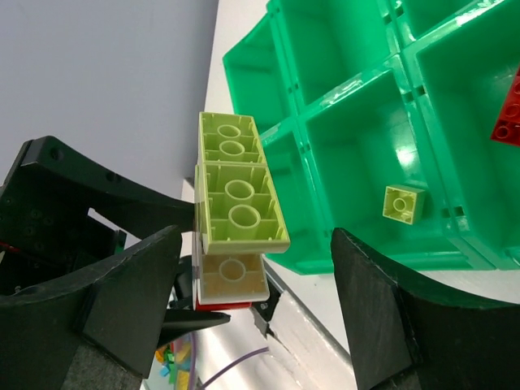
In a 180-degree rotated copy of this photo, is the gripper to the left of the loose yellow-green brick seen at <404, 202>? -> no
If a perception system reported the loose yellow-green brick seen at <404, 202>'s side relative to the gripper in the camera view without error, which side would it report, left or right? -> right
